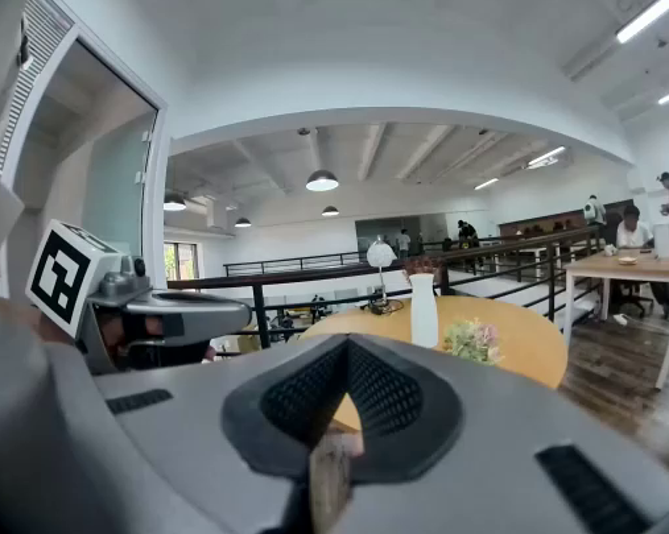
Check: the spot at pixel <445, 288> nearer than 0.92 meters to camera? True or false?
false
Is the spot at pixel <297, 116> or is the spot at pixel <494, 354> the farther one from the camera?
spot at pixel <297, 116>
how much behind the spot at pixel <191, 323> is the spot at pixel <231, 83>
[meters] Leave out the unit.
0.959
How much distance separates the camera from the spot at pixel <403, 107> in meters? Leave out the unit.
1.121
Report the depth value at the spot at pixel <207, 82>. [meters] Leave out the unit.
1.091
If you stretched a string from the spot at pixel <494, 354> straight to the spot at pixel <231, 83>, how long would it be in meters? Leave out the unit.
2.173
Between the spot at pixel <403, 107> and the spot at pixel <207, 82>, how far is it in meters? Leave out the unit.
1.646
